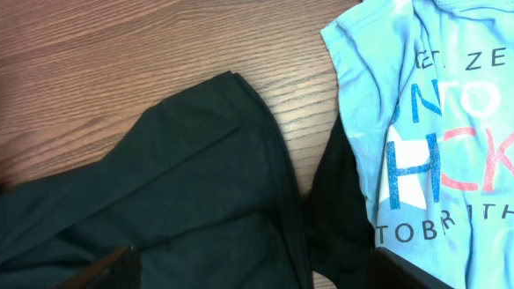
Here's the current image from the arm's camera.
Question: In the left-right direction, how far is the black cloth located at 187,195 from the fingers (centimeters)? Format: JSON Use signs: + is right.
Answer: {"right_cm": -7.1}

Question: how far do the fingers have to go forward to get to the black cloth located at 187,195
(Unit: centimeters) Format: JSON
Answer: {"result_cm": 18.9}

